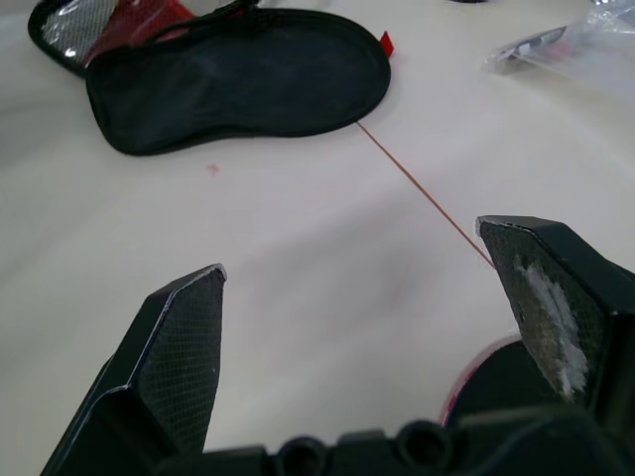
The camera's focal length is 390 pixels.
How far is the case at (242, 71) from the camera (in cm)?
36.4
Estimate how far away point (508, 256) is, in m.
0.09
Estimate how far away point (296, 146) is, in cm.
32.6
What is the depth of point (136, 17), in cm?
38.8
